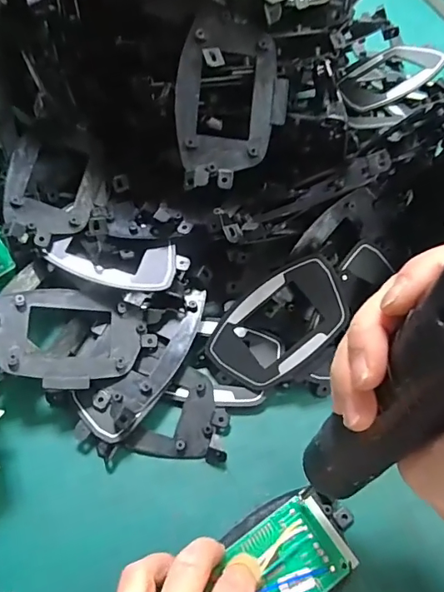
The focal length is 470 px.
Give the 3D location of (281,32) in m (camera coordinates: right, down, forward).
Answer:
(0.040, -0.177, 0.312)

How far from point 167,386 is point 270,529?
0.111 m

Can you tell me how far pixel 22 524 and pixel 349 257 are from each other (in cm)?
26.9

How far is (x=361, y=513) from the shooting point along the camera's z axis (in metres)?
0.292

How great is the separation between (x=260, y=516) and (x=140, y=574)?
0.085 m

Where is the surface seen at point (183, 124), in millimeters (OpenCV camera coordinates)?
(-25, -110, 298)

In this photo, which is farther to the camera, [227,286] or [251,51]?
[227,286]

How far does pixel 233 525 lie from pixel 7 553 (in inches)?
5.36

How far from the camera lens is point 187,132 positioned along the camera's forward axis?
0.979 feet

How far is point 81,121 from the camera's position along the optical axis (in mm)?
369

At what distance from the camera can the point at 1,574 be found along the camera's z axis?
0.272 meters

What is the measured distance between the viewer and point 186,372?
1.084 feet

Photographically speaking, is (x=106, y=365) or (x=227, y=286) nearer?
(x=106, y=365)

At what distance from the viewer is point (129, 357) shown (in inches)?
12.67

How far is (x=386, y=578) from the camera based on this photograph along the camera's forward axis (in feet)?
0.909

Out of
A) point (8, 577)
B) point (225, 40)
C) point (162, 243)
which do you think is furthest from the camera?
point (162, 243)

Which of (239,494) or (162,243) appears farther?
(162,243)

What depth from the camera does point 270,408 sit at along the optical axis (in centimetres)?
32.5

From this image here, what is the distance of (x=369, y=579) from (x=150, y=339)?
8.00 inches

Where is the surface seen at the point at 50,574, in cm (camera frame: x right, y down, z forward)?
(-10.1, 16.4, 27.4)

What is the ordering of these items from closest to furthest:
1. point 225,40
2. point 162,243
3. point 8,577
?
point 8,577
point 225,40
point 162,243

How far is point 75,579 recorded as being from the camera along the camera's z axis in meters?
0.276

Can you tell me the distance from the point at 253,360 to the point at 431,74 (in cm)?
28.1
